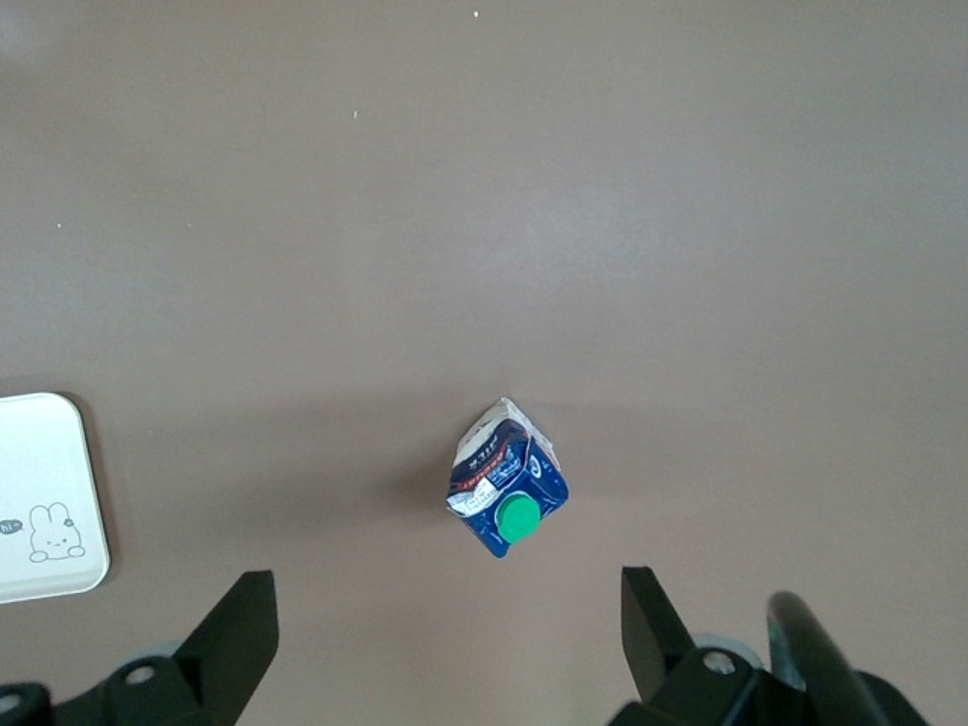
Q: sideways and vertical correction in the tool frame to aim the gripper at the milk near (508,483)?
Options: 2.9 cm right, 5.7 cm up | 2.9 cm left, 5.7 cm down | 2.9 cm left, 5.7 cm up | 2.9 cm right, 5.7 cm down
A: 2.9 cm right, 5.7 cm down
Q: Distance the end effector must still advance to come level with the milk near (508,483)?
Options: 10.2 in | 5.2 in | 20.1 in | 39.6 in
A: 10.2 in
